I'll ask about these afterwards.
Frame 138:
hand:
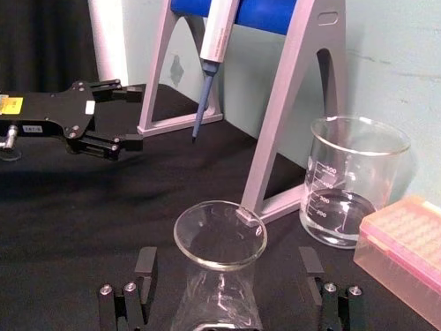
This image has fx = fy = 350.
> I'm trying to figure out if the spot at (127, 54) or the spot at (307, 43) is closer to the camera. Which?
The spot at (307, 43)
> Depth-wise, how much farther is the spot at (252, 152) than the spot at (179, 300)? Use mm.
251 mm
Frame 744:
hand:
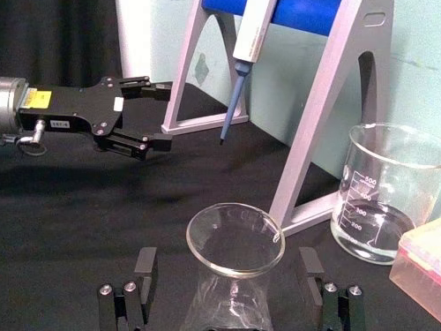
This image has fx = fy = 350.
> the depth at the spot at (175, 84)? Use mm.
558 mm
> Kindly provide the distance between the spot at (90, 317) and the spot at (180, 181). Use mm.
212 mm
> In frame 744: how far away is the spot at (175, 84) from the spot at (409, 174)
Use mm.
376 mm
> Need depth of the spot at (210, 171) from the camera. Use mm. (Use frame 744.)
490 mm
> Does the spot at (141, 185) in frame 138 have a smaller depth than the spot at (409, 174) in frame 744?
No
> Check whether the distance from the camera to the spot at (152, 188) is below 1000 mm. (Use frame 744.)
Yes
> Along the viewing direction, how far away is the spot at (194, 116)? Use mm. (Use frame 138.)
649 mm
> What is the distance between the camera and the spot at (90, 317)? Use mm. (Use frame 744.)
285 mm
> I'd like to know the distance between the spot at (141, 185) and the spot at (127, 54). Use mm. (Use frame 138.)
694 mm
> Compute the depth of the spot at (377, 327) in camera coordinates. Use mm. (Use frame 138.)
298 mm
